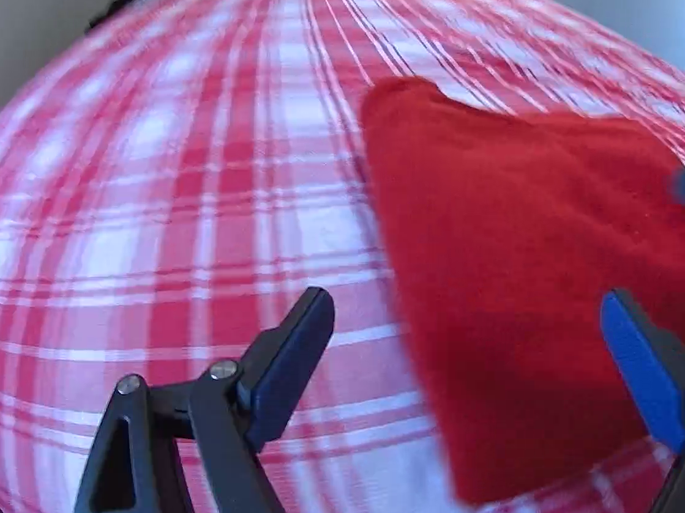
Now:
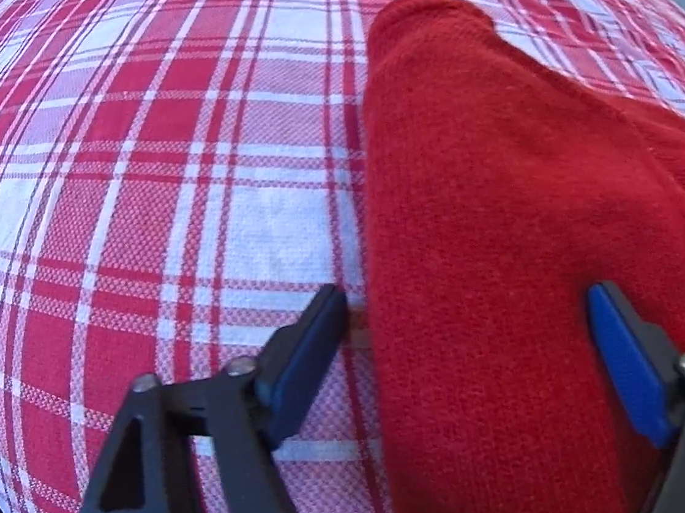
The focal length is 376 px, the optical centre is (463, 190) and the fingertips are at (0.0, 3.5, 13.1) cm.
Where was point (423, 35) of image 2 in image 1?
[390, 107]
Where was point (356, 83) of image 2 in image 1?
[356, 144]
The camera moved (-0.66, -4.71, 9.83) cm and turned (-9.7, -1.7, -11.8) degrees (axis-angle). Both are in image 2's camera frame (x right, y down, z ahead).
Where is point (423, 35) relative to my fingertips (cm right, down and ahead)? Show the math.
Match in image 1: (390, 107)
Lens distortion: too large to triangulate
Depth ≈ 15.4 cm
Right of the camera ≈ -1.8 cm
Down from the camera ≈ -6.8 cm
From the fingertips = (right, down, depth) − fingertips = (-1.8, -6.8, 15.4) − (0.0, 3.5, 13.1) = (-1.8, -10.3, 2.3) cm
Between the fingers? no
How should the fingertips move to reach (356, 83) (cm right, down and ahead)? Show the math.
Match in image 1: (356, 144)
Lens distortion: small
Corrected for the turn = (356, 144) rotated by (9.7, 1.7, 11.8) degrees = (383, 58)
Parallax in x = 383 − 356 = 27 px
Pixels from centre = 383 − 463 = -80 px
Depth = (focal length × move right − pixels from centre × move ahead) / parallax = (376 × (-0.66) − (-80) × 9.83) / 27 = (-248.16 − (-786.4)) / 27 = 538.24 / 27 = 19.9 cm
Right of the camera ≈ -6.0 cm
Down from the camera ≈ -6.0 cm
From the fingertips = (right, down, depth) − fingertips = (-6.0, -6.0, 19.9) − (0.0, 3.5, 13.1) = (-6.0, -9.5, 6.8) cm
Between the fingers? no
